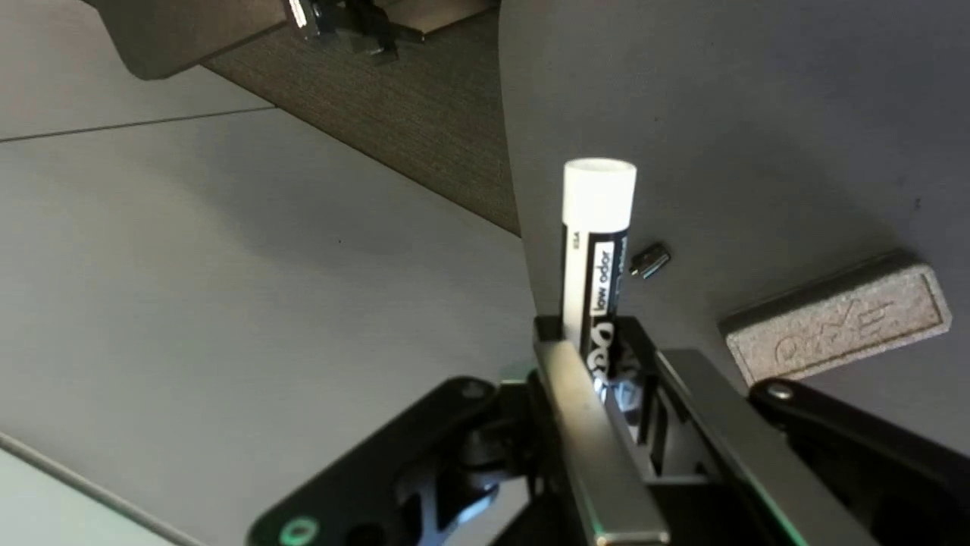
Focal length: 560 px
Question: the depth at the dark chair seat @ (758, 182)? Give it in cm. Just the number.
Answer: 36.5

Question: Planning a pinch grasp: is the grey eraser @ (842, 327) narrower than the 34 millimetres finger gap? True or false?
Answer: False.

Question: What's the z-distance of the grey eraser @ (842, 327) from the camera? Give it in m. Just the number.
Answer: 0.362

